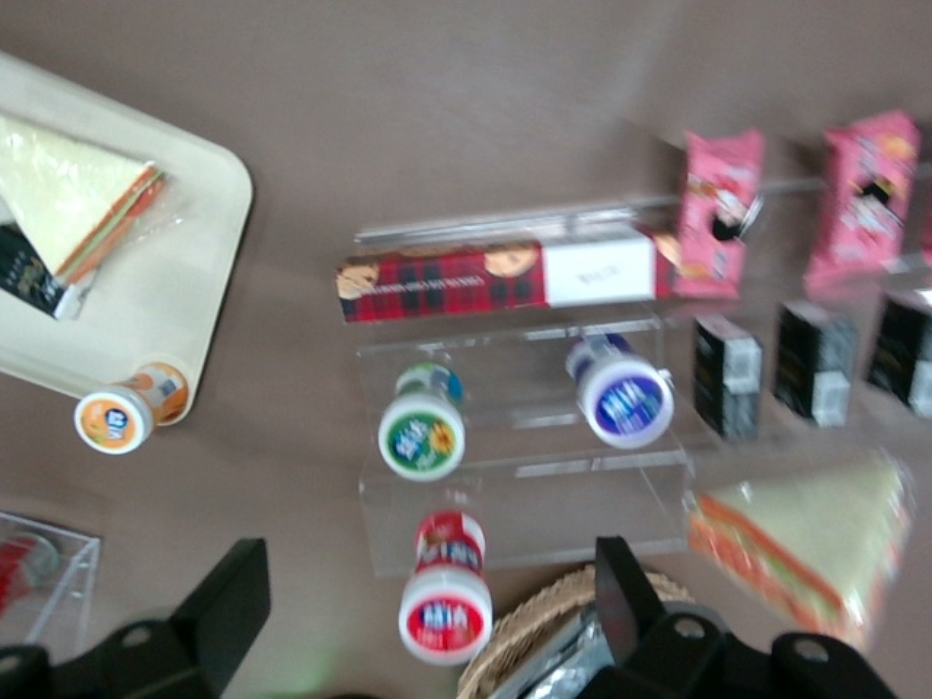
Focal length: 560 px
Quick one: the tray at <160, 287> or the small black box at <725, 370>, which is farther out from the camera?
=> the tray
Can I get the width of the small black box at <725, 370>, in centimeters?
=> roughly 4.8cm
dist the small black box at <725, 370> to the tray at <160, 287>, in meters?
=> roughly 0.472m
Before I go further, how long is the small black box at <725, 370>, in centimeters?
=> roughly 8.1cm
